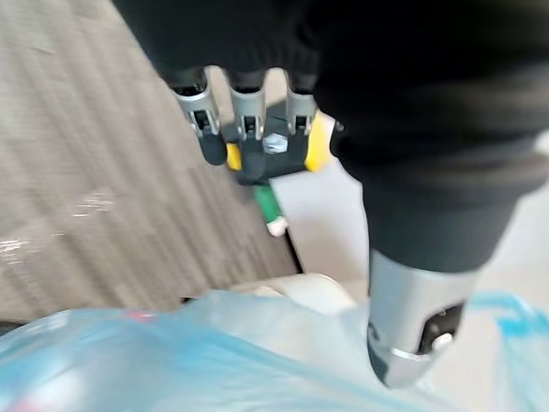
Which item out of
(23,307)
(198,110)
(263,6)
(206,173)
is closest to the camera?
(263,6)

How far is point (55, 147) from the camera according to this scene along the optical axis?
27.98 inches

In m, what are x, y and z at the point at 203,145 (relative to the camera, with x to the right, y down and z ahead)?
(-0.041, -0.035, 0.171)

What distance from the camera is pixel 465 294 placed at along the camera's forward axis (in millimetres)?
65

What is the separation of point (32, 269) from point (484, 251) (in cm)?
79.6

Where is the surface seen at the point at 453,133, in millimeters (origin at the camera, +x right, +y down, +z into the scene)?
(30, -12, 47)

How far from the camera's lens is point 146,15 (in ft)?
0.220

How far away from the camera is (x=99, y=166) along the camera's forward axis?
786mm

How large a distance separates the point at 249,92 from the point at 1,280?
27.58 inches

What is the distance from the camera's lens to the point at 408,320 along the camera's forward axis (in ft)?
0.237

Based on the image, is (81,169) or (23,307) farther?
(81,169)

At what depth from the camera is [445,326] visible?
0.073m

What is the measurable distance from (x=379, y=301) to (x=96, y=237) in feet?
2.695

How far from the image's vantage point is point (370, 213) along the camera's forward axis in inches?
2.60

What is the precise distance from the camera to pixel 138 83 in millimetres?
941

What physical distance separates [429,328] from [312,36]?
2.95 inches

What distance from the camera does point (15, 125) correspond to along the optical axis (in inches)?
25.50

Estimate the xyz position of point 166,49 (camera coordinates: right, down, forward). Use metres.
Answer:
(-0.028, -0.040, 0.076)

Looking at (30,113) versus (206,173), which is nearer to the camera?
(30,113)

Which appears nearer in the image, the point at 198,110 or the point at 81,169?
the point at 198,110

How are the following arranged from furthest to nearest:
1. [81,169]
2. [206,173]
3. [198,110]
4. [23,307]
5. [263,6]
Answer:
[206,173] > [81,169] > [23,307] > [198,110] > [263,6]

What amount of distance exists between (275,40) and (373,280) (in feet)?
0.204

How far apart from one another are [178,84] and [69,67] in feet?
2.883
